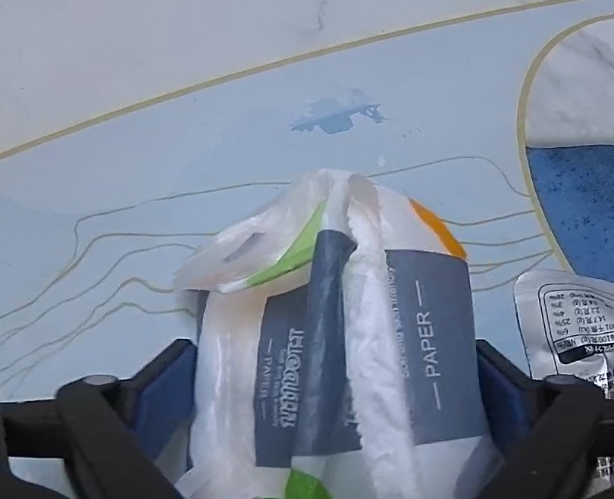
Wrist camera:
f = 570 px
[INFO] depth reading for the surface at <538, 365>: 0.164 metres
[INFO] the surface at <287, 215> z-depth: 0.132 metres
[INFO] farther target (the surface at <410, 406>, the surface at <322, 58>): the surface at <322, 58>
[INFO] depth diff the surface at <364, 7> - the surface at <217, 412>: 0.150 metres
